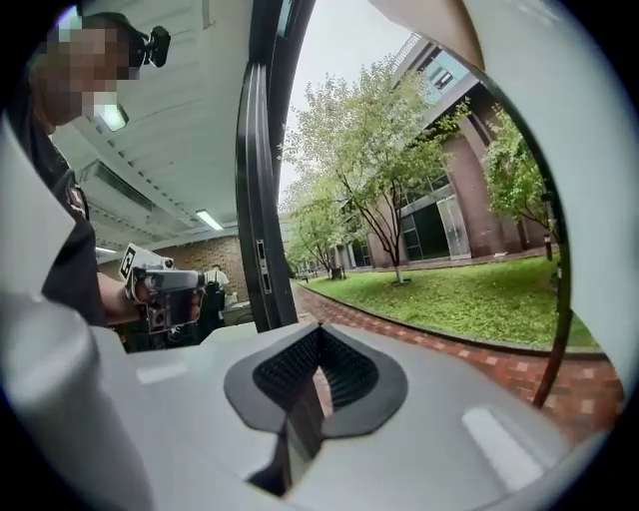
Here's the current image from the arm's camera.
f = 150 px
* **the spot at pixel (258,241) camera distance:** 0.4 m.
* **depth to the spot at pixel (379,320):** 2.4 m.
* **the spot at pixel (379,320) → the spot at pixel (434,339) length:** 1.1 m.
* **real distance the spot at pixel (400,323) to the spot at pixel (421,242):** 6.4 m.
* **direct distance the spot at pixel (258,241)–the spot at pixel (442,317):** 2.5 m.
